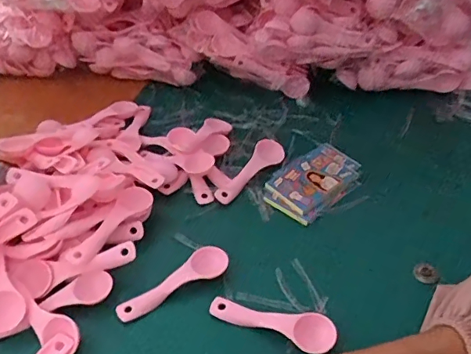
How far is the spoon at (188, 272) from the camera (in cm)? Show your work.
Opposite edges: (115, 312), (226, 253)
Real size parallel to the image plane ≈ 12.0 cm
Size in pixels = √((226 - 115)² + (312 - 253)²) = 126 px
Focal length ≈ 490 px
Distance from the camera = focal length × real size / size in pixels = 490 × 12.0 / 126 = 46.7 cm
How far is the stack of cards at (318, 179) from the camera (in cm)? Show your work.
Opposite edges: (278, 209), (346, 154)
Real size parallel to the image plane ≈ 10.3 cm
Size in pixels = √((346 - 278)² + (209 - 154)²) = 87 px
Distance from the camera = focal length × real size / size in pixels = 490 × 10.3 / 87 = 58.0 cm
